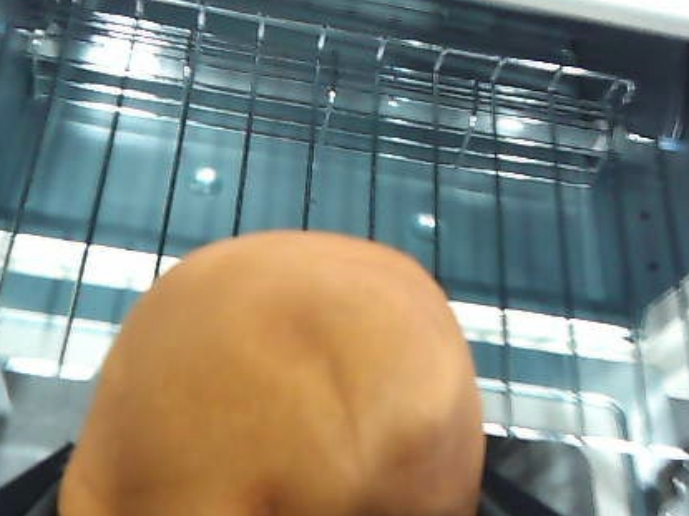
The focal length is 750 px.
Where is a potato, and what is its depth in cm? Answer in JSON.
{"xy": [273, 470], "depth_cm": 8.4}
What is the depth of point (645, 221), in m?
0.29
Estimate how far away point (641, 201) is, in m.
0.30
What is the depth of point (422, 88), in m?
0.34
